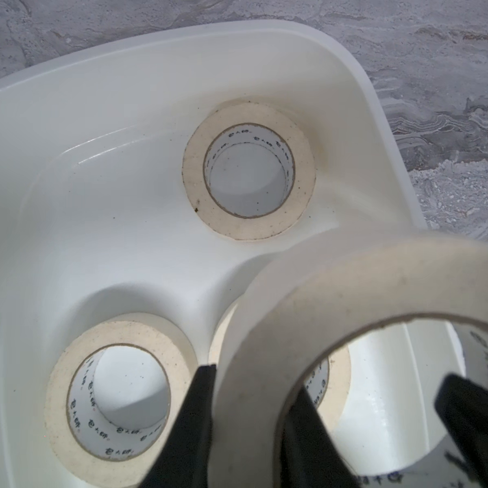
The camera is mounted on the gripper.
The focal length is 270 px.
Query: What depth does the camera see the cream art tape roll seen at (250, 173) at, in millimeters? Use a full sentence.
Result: The camera is separated from the cream art tape roll seen at (250, 173) by 276 mm.
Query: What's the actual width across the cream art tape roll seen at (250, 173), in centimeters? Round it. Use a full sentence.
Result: The width across the cream art tape roll seen at (250, 173) works out to 11 cm.
